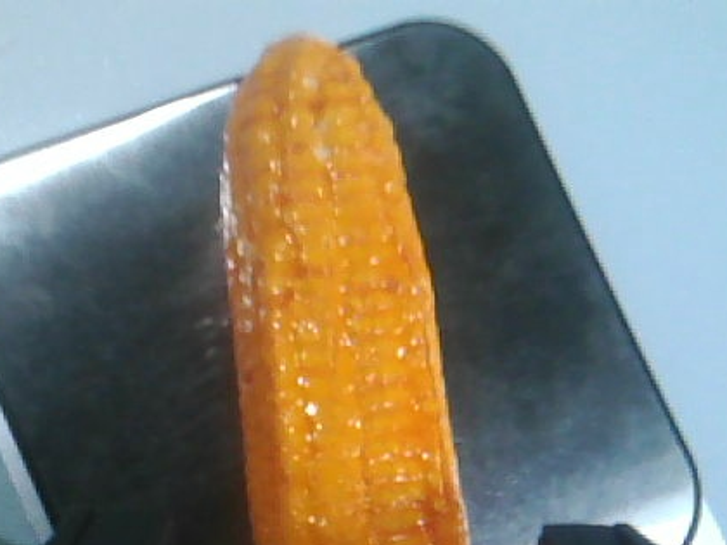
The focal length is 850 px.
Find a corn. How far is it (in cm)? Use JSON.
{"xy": [347, 397], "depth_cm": 14.6}
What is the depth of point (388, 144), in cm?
16.2
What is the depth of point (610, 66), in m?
0.262
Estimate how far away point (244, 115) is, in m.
0.159
